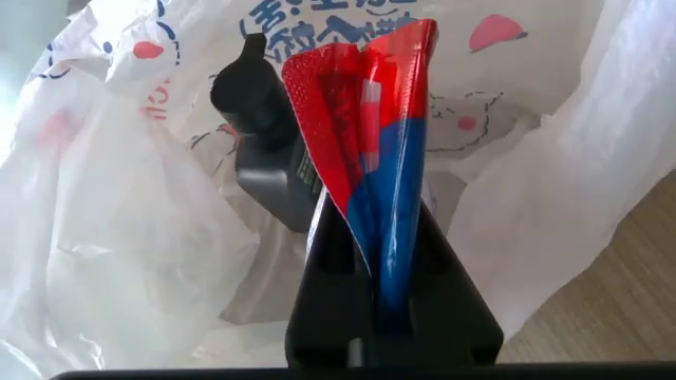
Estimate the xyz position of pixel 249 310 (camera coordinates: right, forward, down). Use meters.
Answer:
(-0.059, 0.235, 0.084)

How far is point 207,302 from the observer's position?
8.89 inches

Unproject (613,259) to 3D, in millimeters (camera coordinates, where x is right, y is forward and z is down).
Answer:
(169, 210, 44)

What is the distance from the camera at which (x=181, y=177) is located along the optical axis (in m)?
0.220

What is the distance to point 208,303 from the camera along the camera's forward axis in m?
0.226

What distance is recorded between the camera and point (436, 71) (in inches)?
8.36

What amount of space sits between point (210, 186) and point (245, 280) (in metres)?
0.070

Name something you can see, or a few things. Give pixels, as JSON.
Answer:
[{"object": "red-and-blue packet", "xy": [375, 137]}]

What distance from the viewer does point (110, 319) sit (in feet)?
0.618

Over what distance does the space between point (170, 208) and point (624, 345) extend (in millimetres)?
275

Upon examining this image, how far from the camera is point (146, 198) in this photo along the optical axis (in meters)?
0.206

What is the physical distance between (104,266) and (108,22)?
0.130 m

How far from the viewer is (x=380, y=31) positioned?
0.189 m

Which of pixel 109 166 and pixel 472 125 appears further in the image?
pixel 472 125

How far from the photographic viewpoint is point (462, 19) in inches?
7.06

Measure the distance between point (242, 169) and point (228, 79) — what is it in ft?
0.150

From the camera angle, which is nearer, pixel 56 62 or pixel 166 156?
pixel 56 62
